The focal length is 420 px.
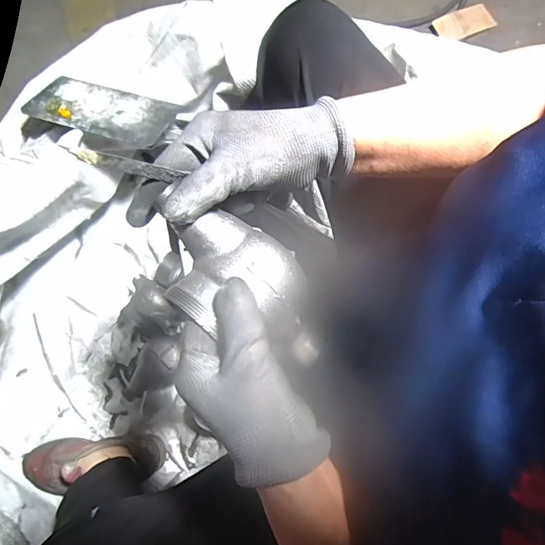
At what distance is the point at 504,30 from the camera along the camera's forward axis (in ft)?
3.354

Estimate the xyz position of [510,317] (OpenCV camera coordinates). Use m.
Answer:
(0.112, 0.021, 0.196)

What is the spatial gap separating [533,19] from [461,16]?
17.4 centimetres

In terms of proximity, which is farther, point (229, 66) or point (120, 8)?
point (120, 8)

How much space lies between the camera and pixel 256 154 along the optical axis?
0.858ft

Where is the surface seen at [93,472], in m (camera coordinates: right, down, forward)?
(-0.249, 0.278, 0.579)

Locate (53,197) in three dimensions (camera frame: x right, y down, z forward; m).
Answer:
(-0.324, -0.111, 0.617)

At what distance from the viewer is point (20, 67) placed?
100.1 cm

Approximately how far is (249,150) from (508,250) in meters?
0.157

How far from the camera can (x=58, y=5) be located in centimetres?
102.1

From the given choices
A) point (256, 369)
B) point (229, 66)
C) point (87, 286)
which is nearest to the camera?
point (256, 369)

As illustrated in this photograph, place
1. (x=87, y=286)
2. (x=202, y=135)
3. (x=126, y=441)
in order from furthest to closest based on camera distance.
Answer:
(x=87, y=286) > (x=126, y=441) > (x=202, y=135)

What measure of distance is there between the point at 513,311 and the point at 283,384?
0.403ft

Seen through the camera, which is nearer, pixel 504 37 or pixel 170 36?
pixel 170 36

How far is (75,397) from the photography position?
2.428 feet

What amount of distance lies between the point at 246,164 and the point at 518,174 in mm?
153

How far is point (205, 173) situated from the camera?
0.260m

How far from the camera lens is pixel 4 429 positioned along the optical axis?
0.725 metres

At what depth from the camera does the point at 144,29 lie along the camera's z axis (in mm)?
710

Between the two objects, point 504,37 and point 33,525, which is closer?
point 33,525

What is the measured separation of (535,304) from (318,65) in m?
0.338

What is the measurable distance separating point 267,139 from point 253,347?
0.129 m

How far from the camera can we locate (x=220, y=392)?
9.18 inches
